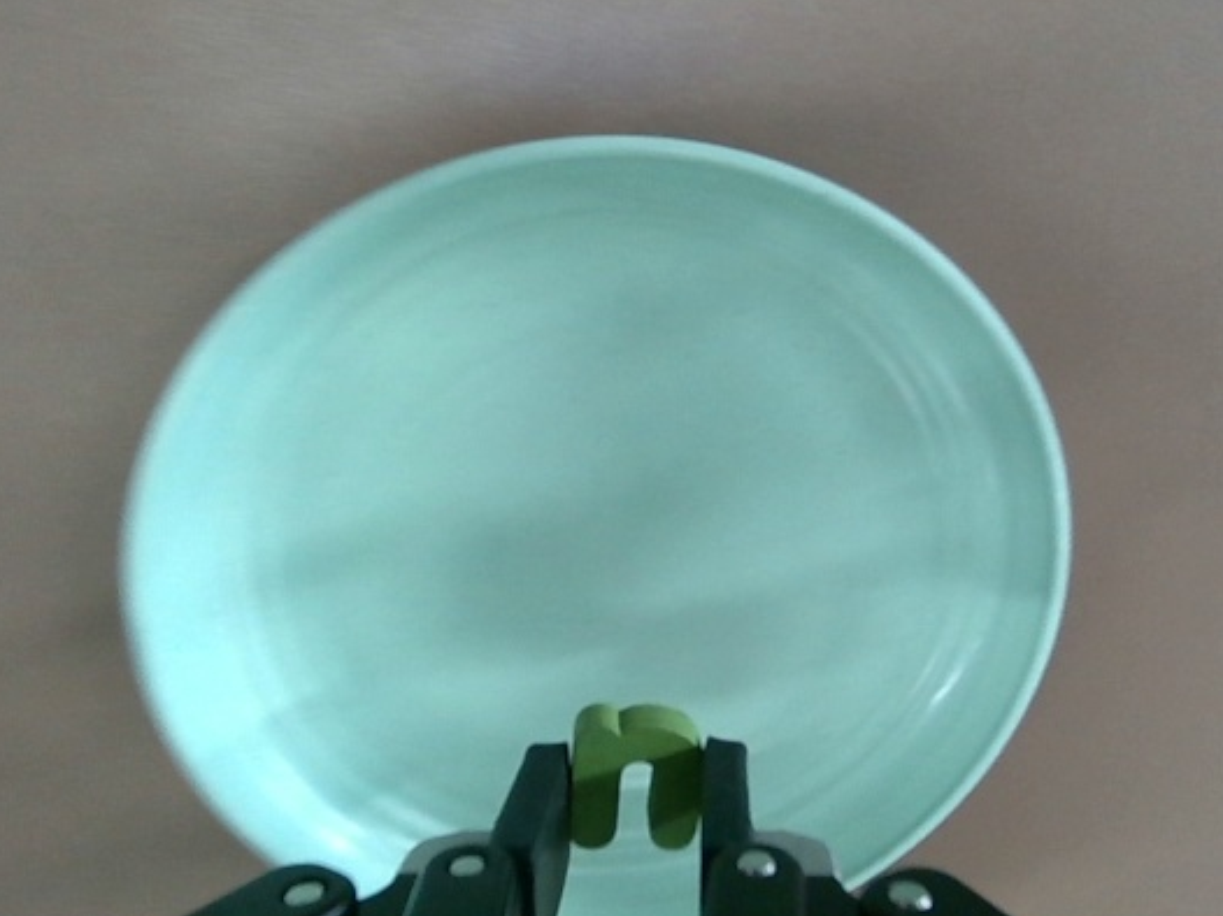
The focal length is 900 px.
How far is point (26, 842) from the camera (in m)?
0.22
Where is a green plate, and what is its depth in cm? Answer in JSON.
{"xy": [624, 421], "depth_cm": 19.9}
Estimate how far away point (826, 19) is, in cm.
17.8
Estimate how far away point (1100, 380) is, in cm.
21.4
